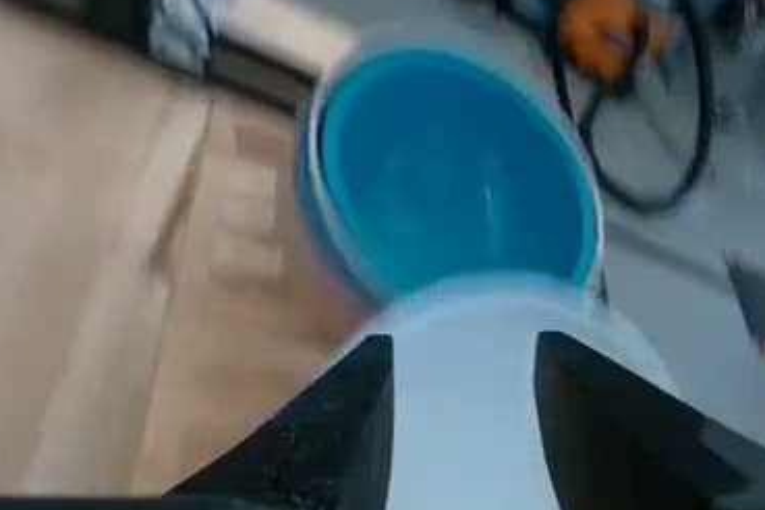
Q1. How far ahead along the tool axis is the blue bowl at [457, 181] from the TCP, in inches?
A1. About 10.1 inches, forward only.

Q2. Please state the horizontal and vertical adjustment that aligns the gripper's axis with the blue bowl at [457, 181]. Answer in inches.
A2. It's 0.8 inches to the right and 1.6 inches down.

